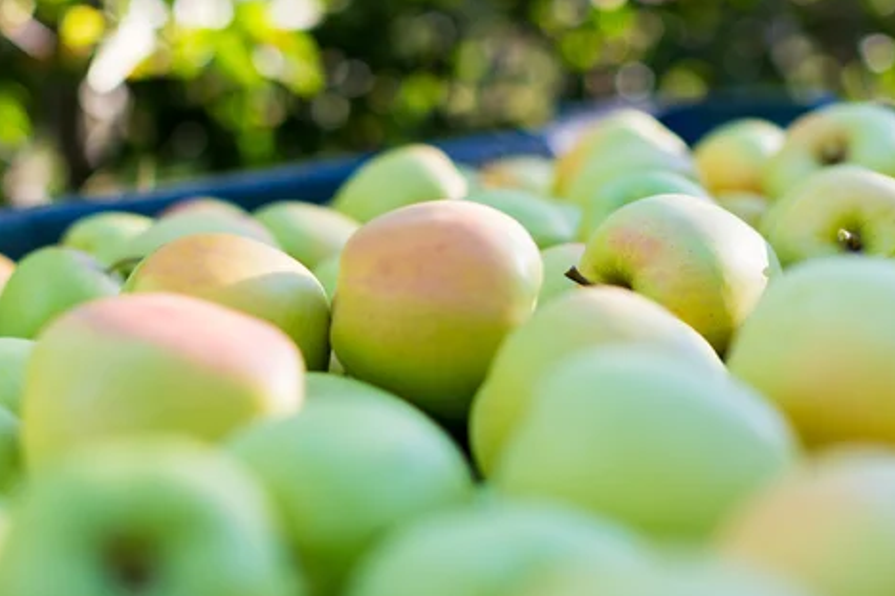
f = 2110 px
What depth would a depth sensor at the camera report for the spot at (871, 545)? -> approximately 0.479 metres
Estimate the distance between the camera and the yellow-green apple at (645, 444). -> approximately 0.531 metres
depth from camera for the spot at (373, 480) -> approximately 0.530 metres
How far is the spot at (142, 316) from where the picture was taken? -> approximately 0.583 metres
Let me check the distance from the yellow-green apple at (645, 444) to the spot at (155, 369). -> approximately 0.131 metres
Depth estimate for the spot at (155, 369), please. -> approximately 0.563 metres
